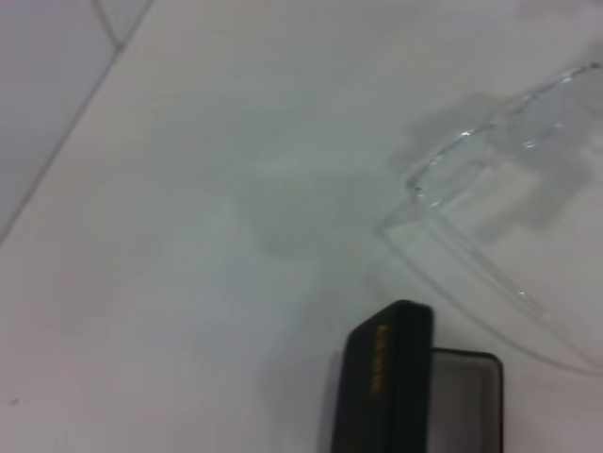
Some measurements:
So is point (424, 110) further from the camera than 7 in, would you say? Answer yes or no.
yes

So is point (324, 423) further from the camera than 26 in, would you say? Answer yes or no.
no

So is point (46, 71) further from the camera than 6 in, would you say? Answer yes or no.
yes

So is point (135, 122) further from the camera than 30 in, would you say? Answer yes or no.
no

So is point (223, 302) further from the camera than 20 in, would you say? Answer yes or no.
no

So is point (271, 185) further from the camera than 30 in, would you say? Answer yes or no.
no

